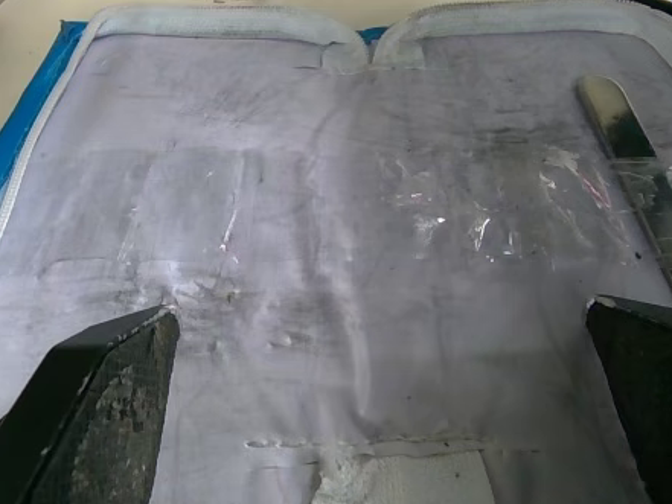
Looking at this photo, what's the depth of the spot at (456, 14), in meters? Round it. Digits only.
0.18
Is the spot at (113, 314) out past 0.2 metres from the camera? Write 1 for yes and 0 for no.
0
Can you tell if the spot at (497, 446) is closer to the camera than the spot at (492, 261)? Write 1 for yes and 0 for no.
1
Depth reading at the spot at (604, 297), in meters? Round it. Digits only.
0.10
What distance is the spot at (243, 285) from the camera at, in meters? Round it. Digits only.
0.12
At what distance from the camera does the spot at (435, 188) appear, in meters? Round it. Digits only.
0.14
